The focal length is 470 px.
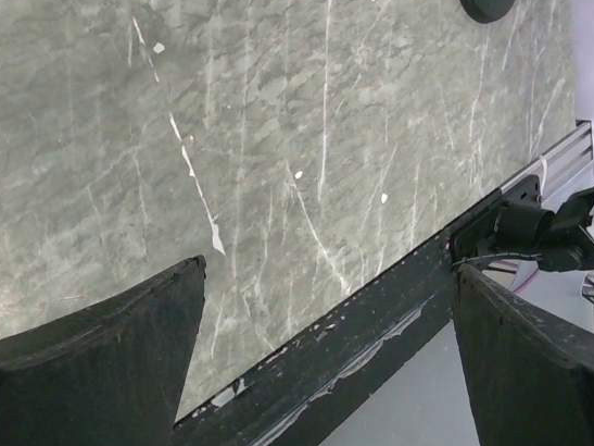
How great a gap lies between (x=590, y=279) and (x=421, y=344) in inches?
18.72

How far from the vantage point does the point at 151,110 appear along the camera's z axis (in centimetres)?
31.8

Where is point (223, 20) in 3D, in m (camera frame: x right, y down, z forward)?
(-0.051, -0.143, 0.335)

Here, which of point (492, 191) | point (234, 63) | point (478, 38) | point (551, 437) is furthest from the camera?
point (492, 191)

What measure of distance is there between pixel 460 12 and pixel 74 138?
40.0 cm

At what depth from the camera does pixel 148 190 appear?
327 mm

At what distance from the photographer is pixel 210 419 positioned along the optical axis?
386 mm

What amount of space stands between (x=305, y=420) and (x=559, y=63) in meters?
0.58

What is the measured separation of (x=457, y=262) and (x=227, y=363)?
0.29 meters

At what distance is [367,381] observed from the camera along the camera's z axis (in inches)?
19.07

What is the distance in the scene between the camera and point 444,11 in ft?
1.53

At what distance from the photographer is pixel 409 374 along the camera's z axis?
52.6 centimetres

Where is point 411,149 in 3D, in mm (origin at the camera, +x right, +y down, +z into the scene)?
(118, -75, 471)

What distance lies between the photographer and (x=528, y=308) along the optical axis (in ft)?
0.33

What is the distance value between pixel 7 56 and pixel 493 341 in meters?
0.29

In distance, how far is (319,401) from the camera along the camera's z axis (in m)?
0.45

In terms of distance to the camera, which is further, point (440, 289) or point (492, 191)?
point (492, 191)

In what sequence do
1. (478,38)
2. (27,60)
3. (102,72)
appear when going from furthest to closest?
(478,38)
(102,72)
(27,60)

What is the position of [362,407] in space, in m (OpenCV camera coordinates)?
(0.069, 0.192, 0.486)

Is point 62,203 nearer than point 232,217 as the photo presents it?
Yes

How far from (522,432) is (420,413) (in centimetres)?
51.8

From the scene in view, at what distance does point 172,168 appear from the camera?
0.33 m

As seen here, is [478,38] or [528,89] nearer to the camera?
[478,38]
